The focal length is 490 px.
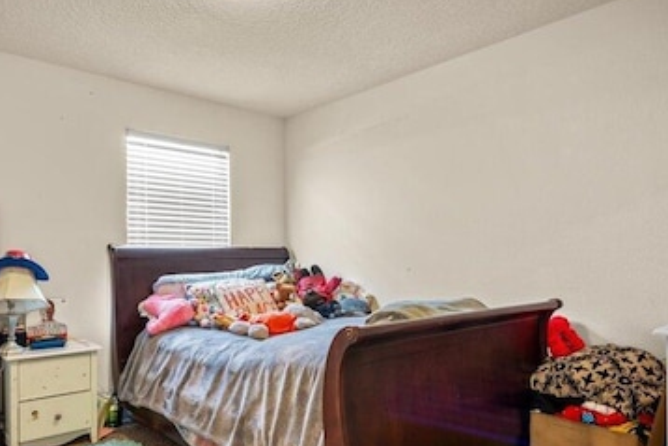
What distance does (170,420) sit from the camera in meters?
2.67

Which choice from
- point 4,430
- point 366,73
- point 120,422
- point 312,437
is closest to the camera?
point 312,437

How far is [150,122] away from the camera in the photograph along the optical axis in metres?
3.87

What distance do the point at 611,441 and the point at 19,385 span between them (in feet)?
10.3

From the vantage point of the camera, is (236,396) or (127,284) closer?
(236,396)

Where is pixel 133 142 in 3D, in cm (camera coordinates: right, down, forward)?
(-160, -62, 380)

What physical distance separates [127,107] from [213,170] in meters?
0.89

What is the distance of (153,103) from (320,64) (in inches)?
54.6

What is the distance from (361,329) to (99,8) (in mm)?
2285

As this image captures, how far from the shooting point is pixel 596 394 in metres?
2.49

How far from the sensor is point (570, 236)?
302 centimetres

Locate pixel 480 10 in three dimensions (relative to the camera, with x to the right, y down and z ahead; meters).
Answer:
(0.79, -1.17, 2.96)

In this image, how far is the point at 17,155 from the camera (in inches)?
124

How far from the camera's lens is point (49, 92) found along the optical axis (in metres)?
3.34

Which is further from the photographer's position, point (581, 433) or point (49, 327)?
point (49, 327)

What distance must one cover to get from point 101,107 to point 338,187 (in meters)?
1.99

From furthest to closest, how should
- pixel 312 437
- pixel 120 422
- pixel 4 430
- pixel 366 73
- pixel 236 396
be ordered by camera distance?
pixel 366 73, pixel 120 422, pixel 4 430, pixel 236 396, pixel 312 437

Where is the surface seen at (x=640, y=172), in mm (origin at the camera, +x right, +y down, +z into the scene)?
(1578, -247, 2795)

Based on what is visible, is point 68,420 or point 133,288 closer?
point 68,420

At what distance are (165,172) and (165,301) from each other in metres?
1.18

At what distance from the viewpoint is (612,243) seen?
2863 millimetres

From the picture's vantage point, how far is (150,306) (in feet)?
11.1

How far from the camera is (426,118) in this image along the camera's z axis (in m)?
3.75
